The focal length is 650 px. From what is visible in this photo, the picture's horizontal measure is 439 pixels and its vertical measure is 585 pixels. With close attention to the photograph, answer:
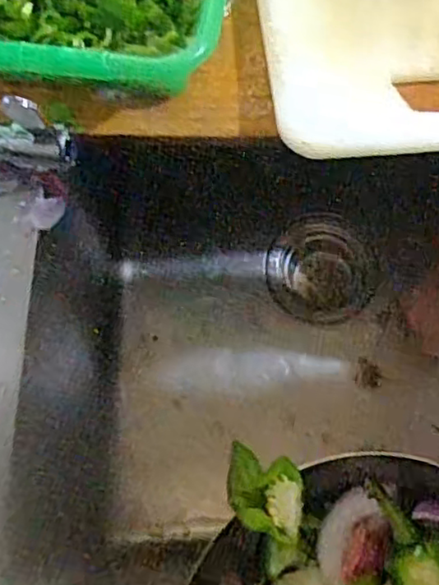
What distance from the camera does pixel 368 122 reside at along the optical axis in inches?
15.49

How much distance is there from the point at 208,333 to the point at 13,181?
0.28m

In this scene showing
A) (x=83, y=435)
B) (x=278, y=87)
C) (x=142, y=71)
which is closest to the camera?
(x=142, y=71)

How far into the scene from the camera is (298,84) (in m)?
0.40

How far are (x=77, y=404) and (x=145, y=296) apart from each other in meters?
0.12

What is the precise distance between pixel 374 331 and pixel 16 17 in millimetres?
420

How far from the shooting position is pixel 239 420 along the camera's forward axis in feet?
2.05

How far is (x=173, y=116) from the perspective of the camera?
1.350 ft

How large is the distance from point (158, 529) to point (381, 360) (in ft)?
0.82

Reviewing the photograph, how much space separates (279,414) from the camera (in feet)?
2.05

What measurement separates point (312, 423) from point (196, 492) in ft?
0.40

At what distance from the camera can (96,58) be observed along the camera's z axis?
34.8 centimetres

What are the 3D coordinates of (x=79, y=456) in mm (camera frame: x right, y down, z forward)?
(-119, 139, 601)

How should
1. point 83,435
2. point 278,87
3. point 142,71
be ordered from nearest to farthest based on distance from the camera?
point 142,71, point 278,87, point 83,435

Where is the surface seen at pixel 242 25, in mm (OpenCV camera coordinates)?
(15, -184, 428)

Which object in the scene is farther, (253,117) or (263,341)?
(263,341)

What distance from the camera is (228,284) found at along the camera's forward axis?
0.66 metres

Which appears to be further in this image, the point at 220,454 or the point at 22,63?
the point at 220,454

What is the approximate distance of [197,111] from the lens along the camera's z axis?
16.21 inches

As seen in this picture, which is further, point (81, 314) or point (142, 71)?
point (81, 314)

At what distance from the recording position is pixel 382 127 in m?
0.39

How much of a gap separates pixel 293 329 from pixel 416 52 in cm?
31.5

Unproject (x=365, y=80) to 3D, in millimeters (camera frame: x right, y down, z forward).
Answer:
(95, -138, 403)
